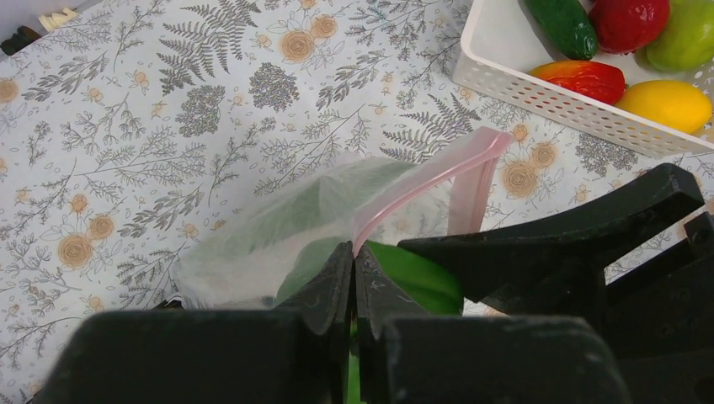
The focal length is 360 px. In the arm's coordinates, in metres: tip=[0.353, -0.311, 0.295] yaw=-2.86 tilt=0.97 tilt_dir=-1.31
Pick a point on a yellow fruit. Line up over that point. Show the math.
Yellow fruit: at (668, 101)
Where the gripper would land: (348, 243)
Gap right in the image ≈ 0.336 m
Gap up in the image ≈ 0.150 m
Image right, in the arm's axes = (cos(yaw), sin(yaw)) = (cos(-2.86), sin(-2.86)) = (-0.961, -0.278)
Image up, in the arm's axes = (-sin(yaw), cos(yaw)) = (0.278, -0.961)
Move = gap right × image right + gap up × image up = 0.336 × (-0.961, -0.278) + 0.150 × (0.278, -0.961) = (-0.281, -0.238) m
Goal = tip + move = (0.353, -0.311) + (-0.281, -0.238) = (0.072, -0.549) m
Length of the move = √((-0.281)² + (-0.238)²) = 0.368 m
Lined up to begin with (within 0.02 m)? 0.368 ≥ 0.02, so no
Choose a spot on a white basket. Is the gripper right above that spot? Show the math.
White basket: at (504, 45)
Where the gripper would land: (348, 243)
Gap right in the image ≈ 0.189 m
Gap up in the image ≈ 0.240 m
Image right, in the arm's axes = (cos(yaw), sin(yaw)) = (cos(-2.86), sin(-2.86)) = (-0.961, -0.278)
Image up, in the arm's axes = (-sin(yaw), cos(yaw)) = (0.278, -0.961)
Move = gap right × image right + gap up × image up = 0.189 × (-0.961, -0.278) + 0.240 × (0.278, -0.961) = (-0.115, -0.283) m
Goal = tip + move = (0.353, -0.311) + (-0.115, -0.283) = (0.238, -0.594) m
Length of the move = √((-0.115)² + (-0.283)²) = 0.305 m
Lined up (within 0.02 m)? 0.305 ≥ 0.02, so no
